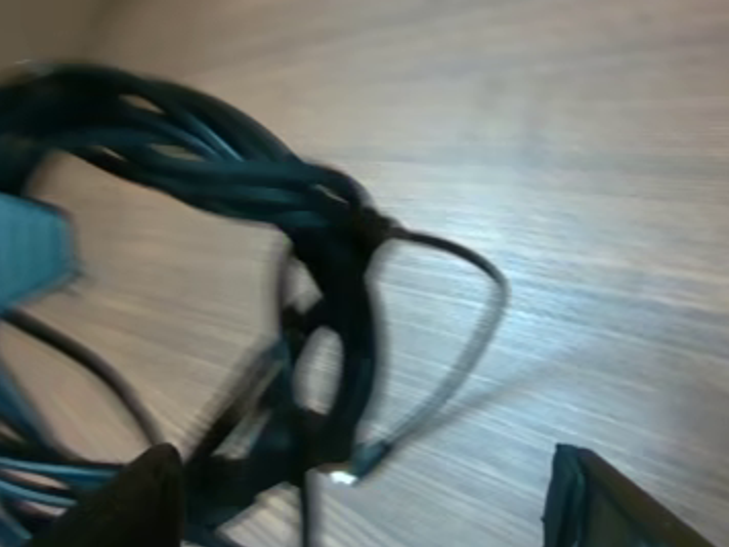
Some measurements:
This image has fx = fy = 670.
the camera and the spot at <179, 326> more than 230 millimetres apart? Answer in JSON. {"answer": true}
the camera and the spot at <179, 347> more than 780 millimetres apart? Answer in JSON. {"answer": false}
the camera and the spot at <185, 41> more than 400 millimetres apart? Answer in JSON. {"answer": true}
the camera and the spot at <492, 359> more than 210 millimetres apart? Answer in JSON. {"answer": true}
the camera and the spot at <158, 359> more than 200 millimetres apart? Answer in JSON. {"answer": true}
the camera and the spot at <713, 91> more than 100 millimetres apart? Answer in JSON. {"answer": true}
